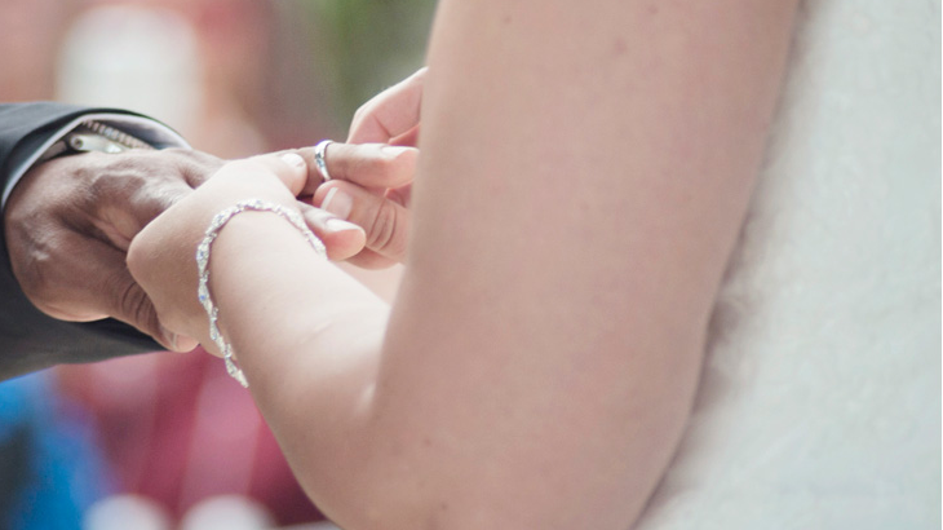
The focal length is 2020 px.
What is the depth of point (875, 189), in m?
0.67
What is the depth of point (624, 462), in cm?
66.2
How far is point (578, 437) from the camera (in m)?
0.66
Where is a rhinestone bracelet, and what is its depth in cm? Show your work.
Location: (208, 268)
Edges: (226, 372), (262, 199)
Size in pixels = √((262 − 226)² + (372 − 199)²) = 177 px
True size ≈ 6.5 cm
Distance = focal length × true size / size in pixels = 2020 × 6.5 / 177 = 74.2 cm
